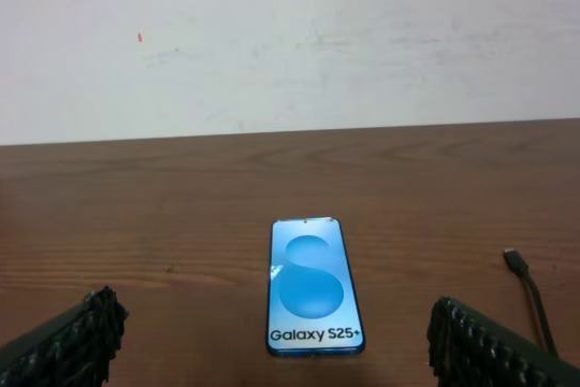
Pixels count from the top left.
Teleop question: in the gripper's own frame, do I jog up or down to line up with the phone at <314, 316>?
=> down
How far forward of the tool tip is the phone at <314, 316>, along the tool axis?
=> 137 millimeters
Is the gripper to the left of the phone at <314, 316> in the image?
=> yes
